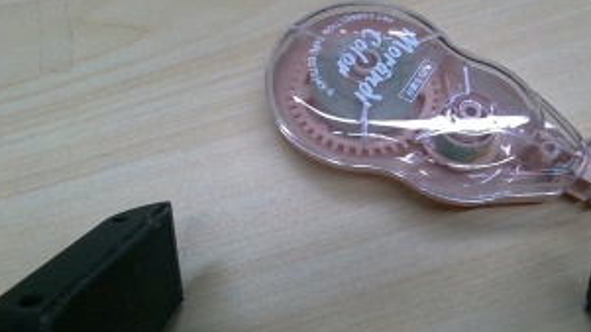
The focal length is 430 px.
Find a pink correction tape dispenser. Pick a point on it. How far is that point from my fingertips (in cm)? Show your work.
Where the fingertips would meet: pixel (382, 226), depth ≈ 11.4 cm
Pink correction tape dispenser: pixel (405, 110), depth ≈ 10.5 cm
Ahead = object depth - fingertip depth = 10.5 - 11.4 = -0.9 cm
Right of the fingertips ≈ 0.5 cm
Down from the fingertips ≈ -2.9 cm
Straight-line distance = sqrt(ahead^2 + right^2 + down^2) = sqrt((-0.9)^2 + 0.5^2 + (-2.9)^2) = 3.1 cm
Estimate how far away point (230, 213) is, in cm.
10.9
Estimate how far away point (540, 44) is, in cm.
13.4
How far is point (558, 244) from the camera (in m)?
0.106
